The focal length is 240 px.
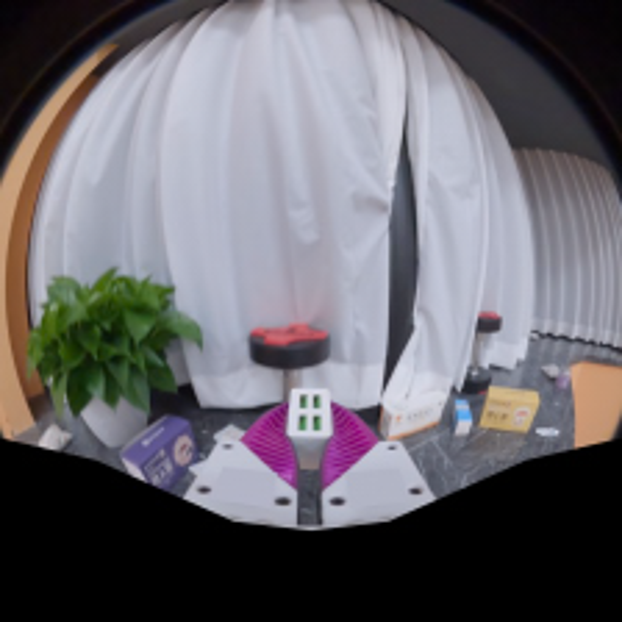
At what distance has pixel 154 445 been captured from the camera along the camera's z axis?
1.018 ft

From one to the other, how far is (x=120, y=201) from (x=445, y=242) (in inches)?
32.54

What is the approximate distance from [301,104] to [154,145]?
361 mm

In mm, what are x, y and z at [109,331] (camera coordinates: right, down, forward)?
(-369, 40, 325)

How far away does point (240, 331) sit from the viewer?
0.534 meters

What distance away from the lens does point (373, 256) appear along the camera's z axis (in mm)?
484

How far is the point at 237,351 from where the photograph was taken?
0.542m

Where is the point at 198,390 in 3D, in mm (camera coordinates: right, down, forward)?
(-285, 202, 543)

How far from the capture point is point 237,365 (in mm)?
554

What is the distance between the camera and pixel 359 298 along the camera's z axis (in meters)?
0.505

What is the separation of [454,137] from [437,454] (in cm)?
78.5

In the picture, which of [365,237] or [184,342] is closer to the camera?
[365,237]

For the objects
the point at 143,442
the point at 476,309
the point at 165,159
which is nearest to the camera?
the point at 143,442

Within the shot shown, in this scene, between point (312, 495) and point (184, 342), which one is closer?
point (312, 495)

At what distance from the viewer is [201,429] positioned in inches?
20.68

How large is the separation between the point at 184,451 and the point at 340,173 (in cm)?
60.7

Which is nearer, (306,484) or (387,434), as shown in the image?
(306,484)

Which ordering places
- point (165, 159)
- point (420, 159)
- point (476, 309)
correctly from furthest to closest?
point (476, 309), point (420, 159), point (165, 159)

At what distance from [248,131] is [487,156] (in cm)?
83.7

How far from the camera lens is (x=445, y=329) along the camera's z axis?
1.768 feet

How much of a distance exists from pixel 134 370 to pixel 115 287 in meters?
0.179

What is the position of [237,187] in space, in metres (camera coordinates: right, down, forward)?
(-0.145, -0.240, 0.418)

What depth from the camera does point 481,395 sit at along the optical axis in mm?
634
